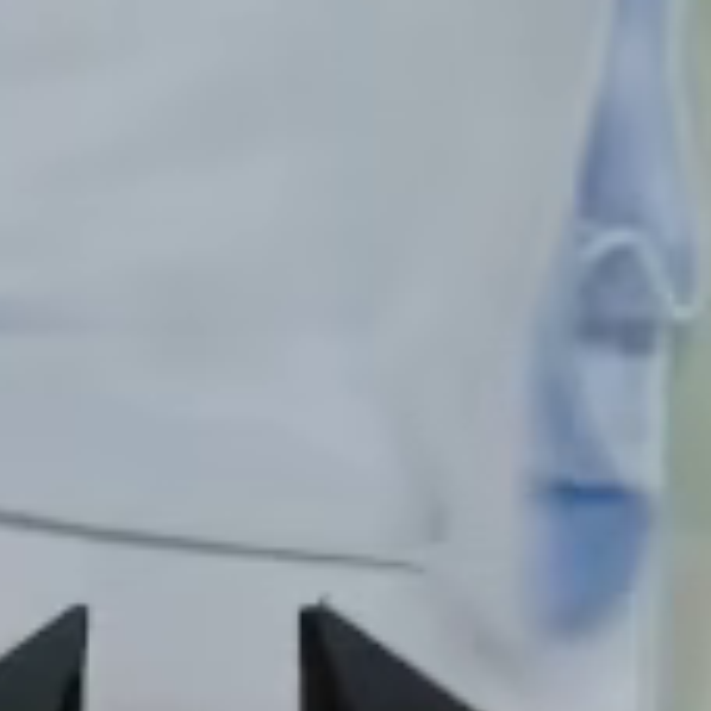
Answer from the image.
distance between the point at [65, 227] and the point at [40, 140] (metres) ... 0.018
the point at [146, 314]–the point at [414, 177] distance (metres) ... 0.063
distance camera to the point at [146, 314] (metres) ... 0.278
the point at [40, 140] depth (metres) ... 0.272
the point at [102, 364] observed depth (metres) ... 0.285
